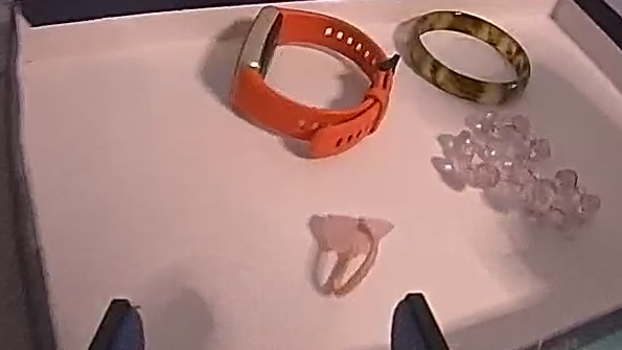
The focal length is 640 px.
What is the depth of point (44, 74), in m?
0.249
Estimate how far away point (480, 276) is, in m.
0.210
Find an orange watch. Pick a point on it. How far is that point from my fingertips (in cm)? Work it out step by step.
Where the fingertips would meet: at (263, 317), depth ≈ 13.1 cm
Orange watch: at (327, 132), depth ≈ 22.6 cm
Ahead = object depth − fingertip depth = 22.6 − 13.1 = 9.5 cm
Right of the fingertips ≈ 2.2 cm
Down from the fingertips ≈ -4.1 cm
Straight-line distance = √(ahead² + right² + down²) = √(9.5² + 2.2² + (-4.1)²) = 10.6 cm
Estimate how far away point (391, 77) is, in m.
0.252
